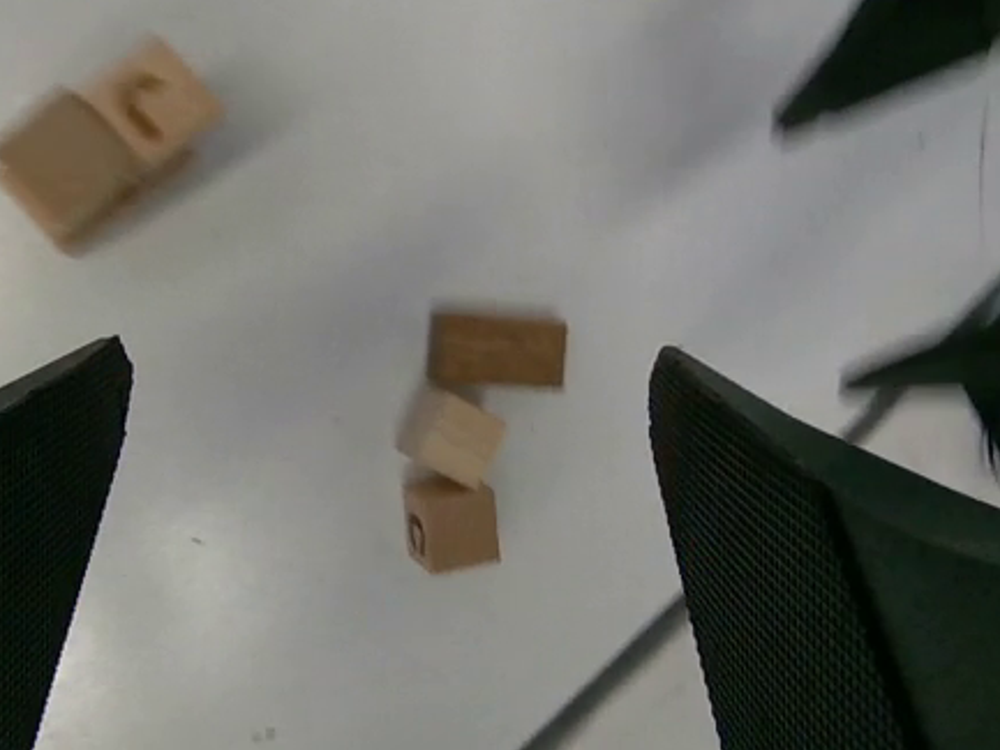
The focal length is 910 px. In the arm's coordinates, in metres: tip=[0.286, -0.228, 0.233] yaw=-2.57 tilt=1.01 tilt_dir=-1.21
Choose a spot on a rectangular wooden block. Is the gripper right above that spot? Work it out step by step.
Rectangular wooden block: at (472, 347)
Spot straight below the gripper: (229, 339)
Offset right in the image ~ 0.100 m
Offset up in the image ~ -0.002 m
Image right, in the arm's axes = (cos(yaw), sin(yaw)) = (cos(-2.57), sin(-2.57)) = (-0.841, -0.541)
Image up, in the arm's axes = (-sin(yaw), cos(yaw)) = (0.541, -0.841)
Move = offset right * image right + offset up * image up = 0.100 * (-0.841, -0.541) + (-0.002) * (0.541, -0.841) = (-0.085, -0.052) m
New position = tip + move = (0.286, -0.228) + (-0.085, -0.052) = (0.201, -0.280) m
Distance to move = sqrt((-0.085)**2 + (-0.052)**2) = 0.100 m
Lined up (within 0.02 m)? 0.100 >= 0.02, so no
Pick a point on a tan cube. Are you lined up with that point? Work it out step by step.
Tan cube: at (451, 437)
Spot straight below the gripper: (229, 339)
Offset right in the image ~ 0.086 m
Offset up in the image ~ -0.038 m
Image right, in the arm's axes = (cos(yaw), sin(yaw)) = (cos(-2.57), sin(-2.57)) = (-0.841, -0.541)
Image up, in the arm's axes = (-sin(yaw), cos(yaw)) = (0.541, -0.841)
Move = offset right * image right + offset up * image up = 0.086 * (-0.841, -0.541) + (-0.038) * (0.541, -0.841) = (-0.093, -0.015) m
New position = tip + move = (0.286, -0.228) + (-0.093, -0.015) = (0.193, -0.243) m
Distance to move = sqrt((-0.093)**2 + (-0.015)**2) = 0.094 m
Lined up (within 0.02 m)? 0.094 >= 0.02, so no
